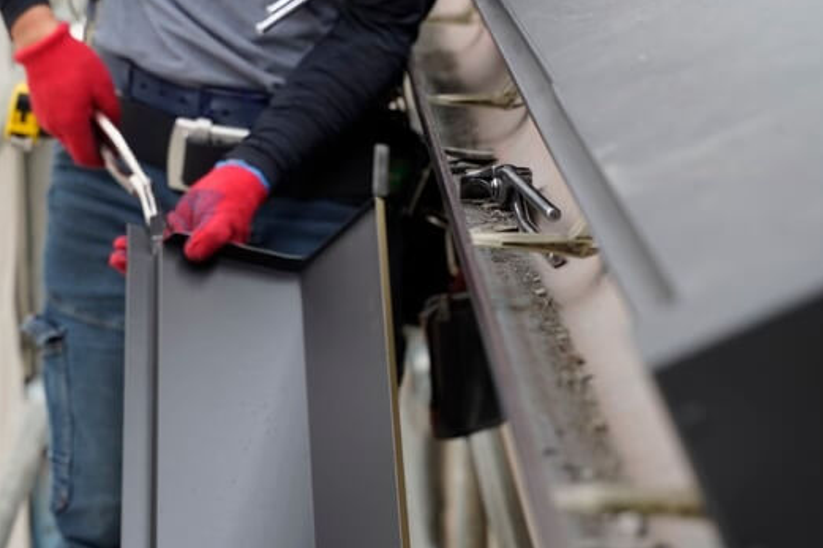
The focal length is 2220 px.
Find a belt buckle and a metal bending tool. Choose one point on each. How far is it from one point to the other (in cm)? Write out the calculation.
Belt buckle: pixel (196, 138), depth: about 224.9 cm
Metal bending tool: pixel (130, 174), depth: about 222.7 cm
Gap across the image: about 7.6 cm
Depth gap = 224.9 - 222.7 = 2.2 cm
Straight-line distance = sqrt(gap across the image^2 + depth gap^2) = sqrt(7.6^2 + 2.2^2) = 7.9 cm
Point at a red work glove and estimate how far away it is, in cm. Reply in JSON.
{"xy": [210, 213], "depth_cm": 207.4}
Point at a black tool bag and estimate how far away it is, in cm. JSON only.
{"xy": [458, 368], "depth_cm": 231.0}
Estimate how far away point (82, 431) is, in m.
2.337
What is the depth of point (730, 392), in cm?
129.3
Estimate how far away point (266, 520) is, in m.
1.982
